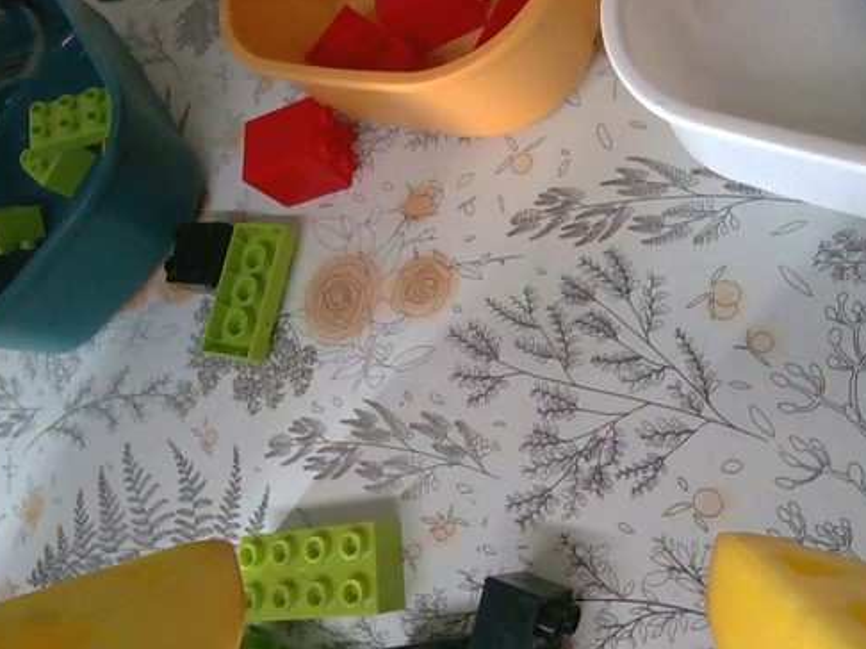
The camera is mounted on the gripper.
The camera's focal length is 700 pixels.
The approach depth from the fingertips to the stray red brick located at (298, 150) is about 23.4 centimeters.
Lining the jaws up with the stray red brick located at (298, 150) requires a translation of 7.3 centimeters left and 0.6 centimeters up.
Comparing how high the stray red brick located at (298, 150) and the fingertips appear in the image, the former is higher.
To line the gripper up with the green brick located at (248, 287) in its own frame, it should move 10.2 centimeters left and 5.8 centimeters down.
